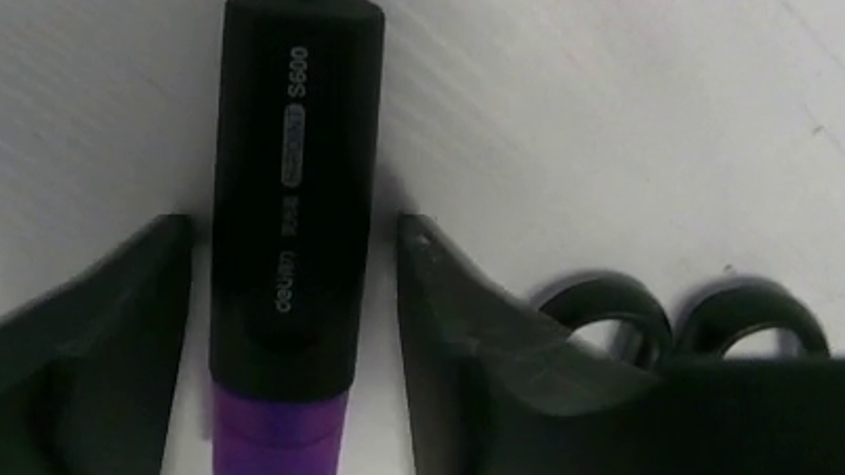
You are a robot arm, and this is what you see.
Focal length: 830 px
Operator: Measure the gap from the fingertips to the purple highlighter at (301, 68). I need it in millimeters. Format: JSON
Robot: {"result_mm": 41}
